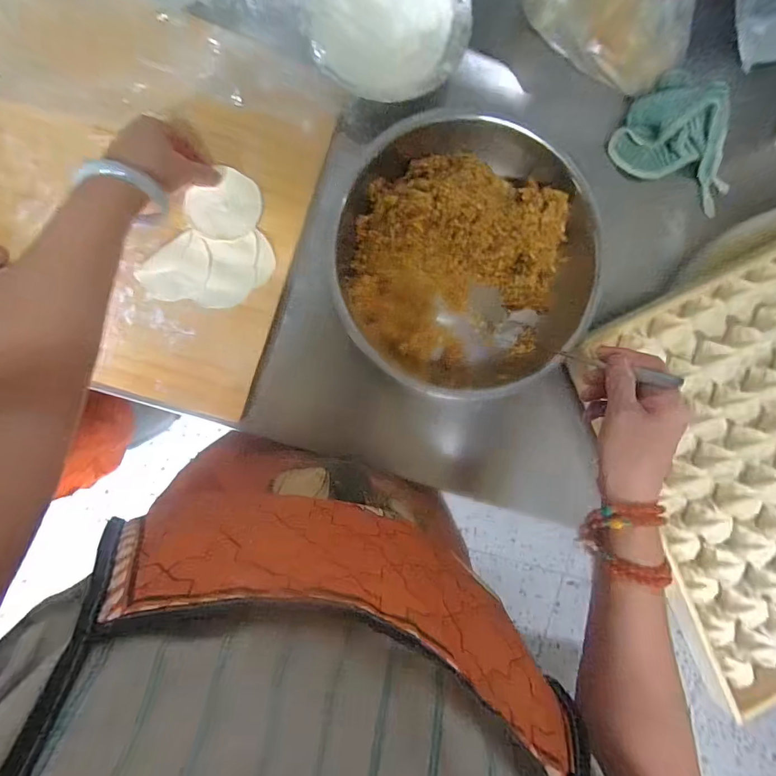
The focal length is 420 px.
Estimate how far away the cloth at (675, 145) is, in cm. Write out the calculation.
Endpoints: (613, 130), (727, 190)
True span ≈ 15.4 cm
Apparent span = sqrt((727 - 613)^2 + (190 - 130)^2) = 129 px
Depth = focal length * true span / apparent span = 420 * 15.4 / 129 = 50.1 cm
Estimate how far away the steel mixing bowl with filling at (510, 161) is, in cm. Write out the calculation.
Endpoints: (465, 112), (465, 398)
True span ≈ 32.3 cm
Apparent span = 398 - 112 = 286 px
Depth = focal length * true span / apparent span = 420 * 32.3 / 286 = 47.4 cm
